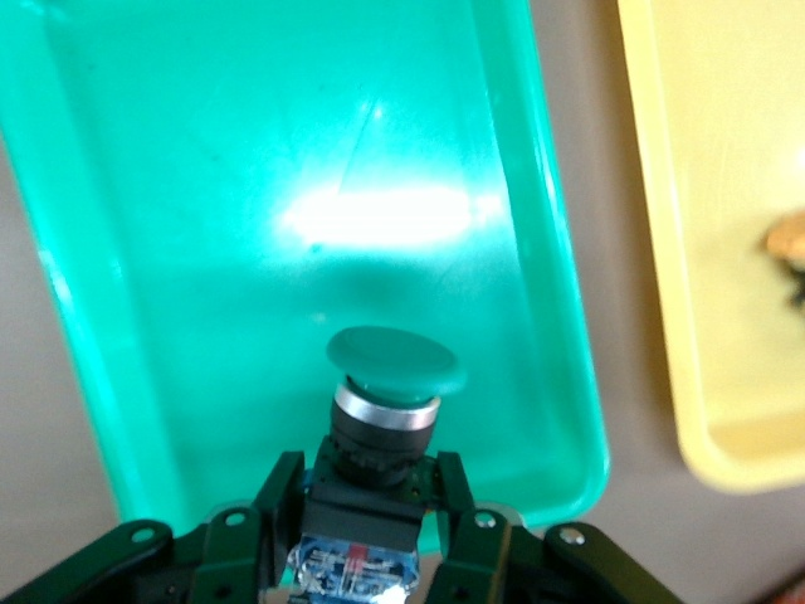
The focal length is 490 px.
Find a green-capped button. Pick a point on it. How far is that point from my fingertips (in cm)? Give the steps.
Where the fingertips would meet: at (373, 481), depth ≈ 16.4 cm
Green-capped button: at (404, 368), depth ≈ 14.4 cm
Ahead = object depth − fingertip depth = 14.4 − 16.4 = -2.0 cm
Right of the fingertips ≈ 1.0 cm
Down from the fingertips ≈ -4.1 cm
Total distance = √(ahead² + right² + down²) = √((-2.0)² + 1.0² + (-4.1)²) = 4.7 cm
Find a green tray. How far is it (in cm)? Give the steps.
Position in the image: (253, 176)
Edges: (45, 267), (572, 256)
Span in the image = √((572 − 45)² + (267 − 256)²) = 527 px
Actual span ≈ 25.5 cm
Depth = focal length × actual span / span in the image = 490 × 25.5 / 527 = 23.7 cm
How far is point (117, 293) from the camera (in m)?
0.253
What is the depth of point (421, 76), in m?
0.249
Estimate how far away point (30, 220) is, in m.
0.228
